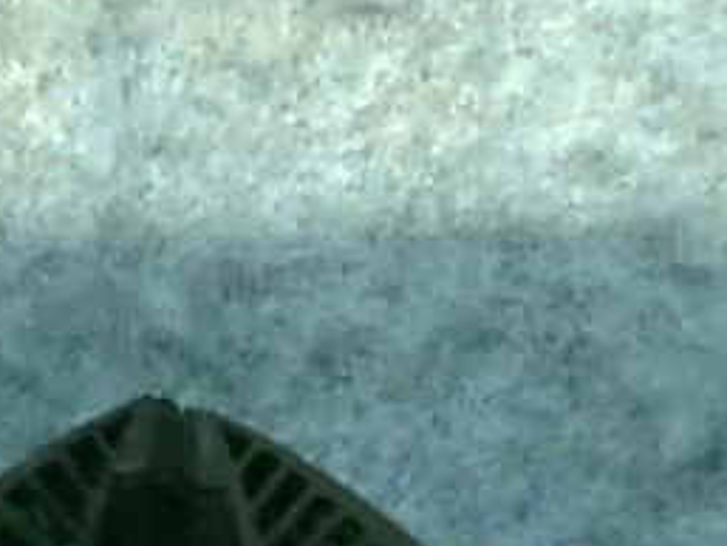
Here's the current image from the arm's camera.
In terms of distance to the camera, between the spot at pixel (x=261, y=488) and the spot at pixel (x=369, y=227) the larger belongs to the spot at pixel (x=369, y=227).
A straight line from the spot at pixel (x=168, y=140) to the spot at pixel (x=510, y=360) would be 4.6 centimetres long.
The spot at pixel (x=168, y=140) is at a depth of 14.4 centimetres.
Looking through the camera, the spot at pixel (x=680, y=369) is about 14.2 centimetres away.
